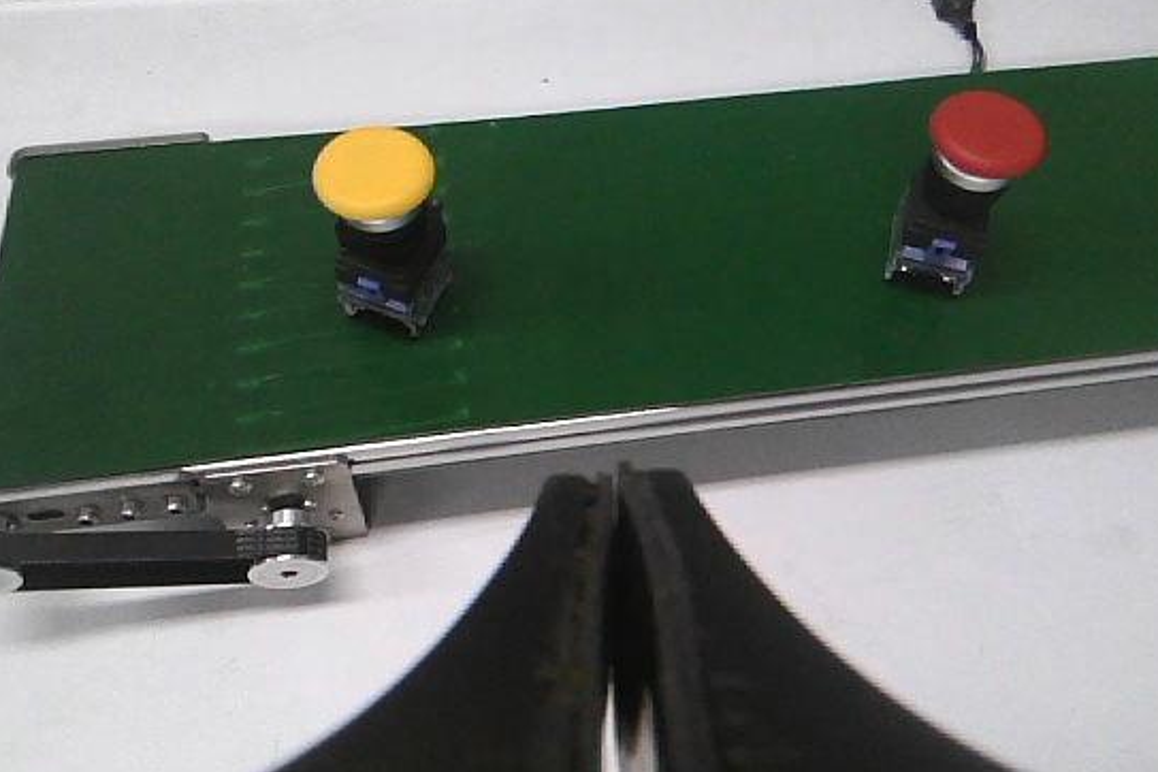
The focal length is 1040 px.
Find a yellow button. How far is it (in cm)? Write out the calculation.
Position in the image: (374, 173)
Opposite edges: (314, 174), (433, 174)
Apparent size = 433 − 314 = 119 px
True size ≈ 3.8 cm
Depth = focal length × true size / apparent size = 1040 × 3.8 / 119 = 33.2 cm
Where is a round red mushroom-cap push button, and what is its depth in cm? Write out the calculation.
Position in the image: (988, 135)
Opposite edges: (930, 134), (1046, 134)
Apparent size = 1046 − 930 = 116 px
True size ≈ 3.7 cm
Depth = focal length × true size / apparent size = 1040 × 3.7 / 116 = 33.2 cm
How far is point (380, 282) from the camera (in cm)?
35.7
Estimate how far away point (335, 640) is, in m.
0.39
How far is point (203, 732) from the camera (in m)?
0.37
